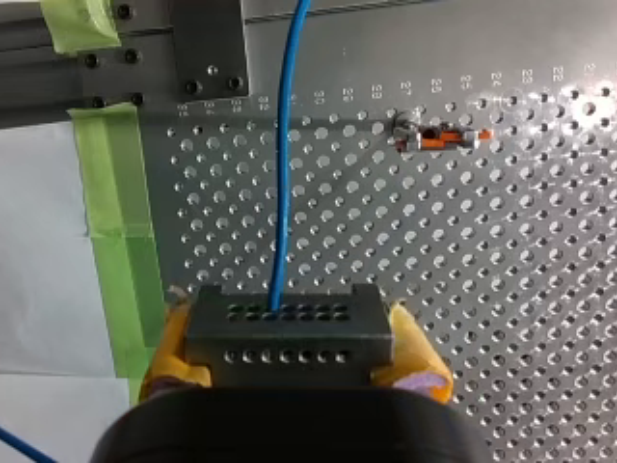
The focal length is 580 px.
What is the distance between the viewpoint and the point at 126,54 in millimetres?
413

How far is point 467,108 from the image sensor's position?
1.346 ft

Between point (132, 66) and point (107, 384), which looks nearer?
point (132, 66)

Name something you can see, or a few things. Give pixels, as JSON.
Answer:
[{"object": "connector", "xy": [288, 319]}, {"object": "blue cable", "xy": [282, 174]}]

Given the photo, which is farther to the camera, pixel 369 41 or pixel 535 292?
pixel 535 292

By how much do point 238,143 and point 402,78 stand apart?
0.406 feet

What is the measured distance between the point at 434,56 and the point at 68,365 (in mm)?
371

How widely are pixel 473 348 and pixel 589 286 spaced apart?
0.093 metres

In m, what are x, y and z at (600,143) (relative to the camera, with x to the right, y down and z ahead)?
(0.199, -0.060, 0.411)

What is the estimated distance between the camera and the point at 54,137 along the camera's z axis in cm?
43.1

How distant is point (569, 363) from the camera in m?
0.445

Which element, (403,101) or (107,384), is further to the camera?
(107,384)

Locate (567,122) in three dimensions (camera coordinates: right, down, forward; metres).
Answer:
(0.176, -0.074, 0.409)

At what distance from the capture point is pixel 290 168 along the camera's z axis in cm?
42.5

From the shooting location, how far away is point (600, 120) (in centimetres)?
40.8

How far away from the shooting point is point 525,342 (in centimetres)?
44.3

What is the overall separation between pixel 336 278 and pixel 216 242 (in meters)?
0.095

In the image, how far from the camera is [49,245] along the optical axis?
0.449 m
